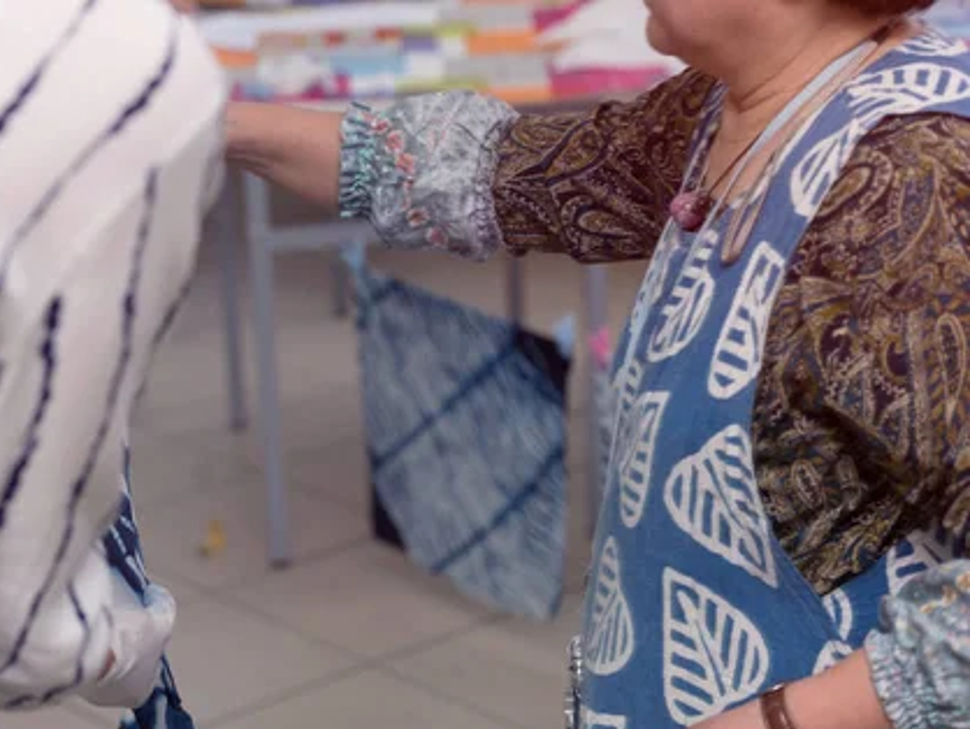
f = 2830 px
**Set the gripper width for the blouse cuff near (425, 170): how wide is it?
A: 0.13 m
B: 0.06 m**
A

**Give me the range from the camera to the blouse cuff near (425, 170).
A: 1.59 m
B: 2.26 m**
B

**Which is closer: the necklace near (829, 80), the blue and white dyed cloth near (467, 444)?
A: the necklace
B: the blue and white dyed cloth**
A

